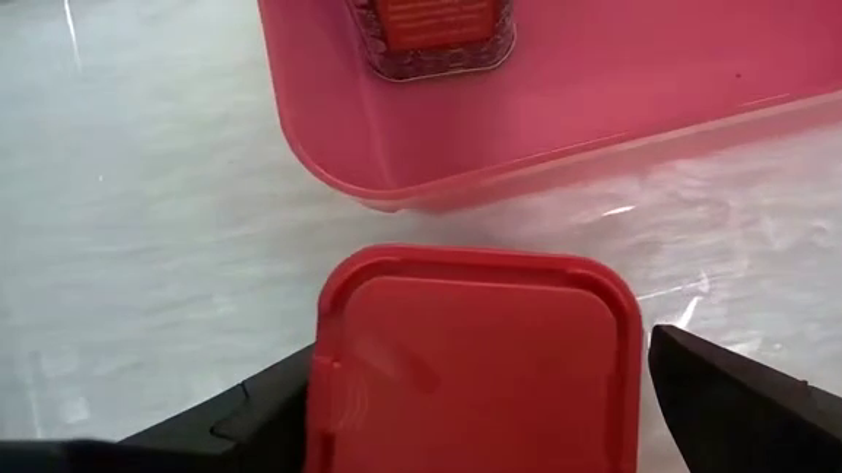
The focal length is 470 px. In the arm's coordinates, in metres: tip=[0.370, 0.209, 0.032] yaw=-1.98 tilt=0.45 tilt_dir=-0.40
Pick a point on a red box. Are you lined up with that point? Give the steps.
Red box: pixel (474, 387)
Where the gripper would land: (513, 349)
Offset right in the image ≈ -0.009 m
Offset up in the image ≈ -0.003 m
Image right, in the arm's axes = (cos(yaw), sin(yaw)) = (cos(-1.98), sin(-1.98)) = (-0.398, -0.917)
Image up, in the arm's axes = (-sin(yaw), cos(yaw)) = (0.917, -0.398)
Move = offset right × image right + offset up × image up = -0.009 × (-0.398, -0.917) + (-0.003) × (0.917, -0.398) = (0.001, 0.009) m
New position = tip + move = (0.370, 0.209) + (0.001, 0.009) = (0.371, 0.218) m
Length of the move = √(0.001² + 0.009²) = 0.009 m
Lined up (within 0.02 m)? 0.009 < 0.02, so yes
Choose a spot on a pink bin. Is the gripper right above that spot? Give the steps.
Pink bin: pixel (613, 101)
Where the gripper would land: (513, 349)
Offset right in the image ≈ 0.036 m
Offset up in the image ≈ 0.077 m
Image right, in the arm's axes = (cos(yaw), sin(yaw)) = (cos(-1.98), sin(-1.98)) = (-0.398, -0.917)
Image up, in the arm's axes = (-sin(yaw), cos(yaw)) = (0.917, -0.398)
Move = offset right × image right + offset up × image up = 0.036 × (-0.398, -0.917) + 0.077 × (0.917, -0.398) = (0.056, -0.064) m
New position = tip + move = (0.370, 0.209) + (0.056, -0.064) = (0.426, 0.145) m
Length of the move = √(0.056² + (-0.064)²) = 0.085 m
Lined up (within 0.02 m)? 0.085 ≥ 0.02, so no
